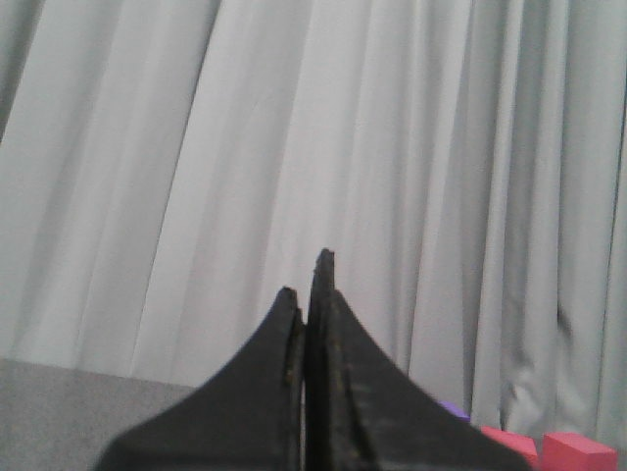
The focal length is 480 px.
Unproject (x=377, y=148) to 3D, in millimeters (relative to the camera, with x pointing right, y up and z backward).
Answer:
(107, 110, -815)

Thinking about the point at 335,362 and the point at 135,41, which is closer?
the point at 335,362

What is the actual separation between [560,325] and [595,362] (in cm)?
7.6

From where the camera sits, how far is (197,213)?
802mm

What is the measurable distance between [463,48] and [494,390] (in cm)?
57.2

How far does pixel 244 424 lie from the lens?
61mm

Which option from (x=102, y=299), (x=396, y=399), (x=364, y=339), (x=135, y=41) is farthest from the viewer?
(x=135, y=41)

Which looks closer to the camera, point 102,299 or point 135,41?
point 102,299

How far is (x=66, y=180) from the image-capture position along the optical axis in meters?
0.807

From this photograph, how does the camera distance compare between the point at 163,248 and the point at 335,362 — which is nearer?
the point at 335,362

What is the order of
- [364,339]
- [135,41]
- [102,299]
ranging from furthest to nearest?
[135,41] → [102,299] → [364,339]

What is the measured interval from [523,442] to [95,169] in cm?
73.8

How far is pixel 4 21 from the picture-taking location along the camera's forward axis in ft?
2.611

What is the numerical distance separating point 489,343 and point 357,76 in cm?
50.0

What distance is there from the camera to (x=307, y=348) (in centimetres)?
11.8

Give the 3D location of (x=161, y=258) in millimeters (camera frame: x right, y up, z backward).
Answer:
(-251, -73, -791)

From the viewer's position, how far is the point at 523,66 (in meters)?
0.865

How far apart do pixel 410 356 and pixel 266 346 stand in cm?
74.7

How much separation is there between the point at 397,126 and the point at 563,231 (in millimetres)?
346

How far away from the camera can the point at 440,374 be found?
789 mm

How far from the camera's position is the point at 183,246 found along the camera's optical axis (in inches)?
31.31

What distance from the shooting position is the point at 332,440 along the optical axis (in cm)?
7.4

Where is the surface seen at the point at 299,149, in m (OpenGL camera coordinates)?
(-0.026, 0.110, -0.826)
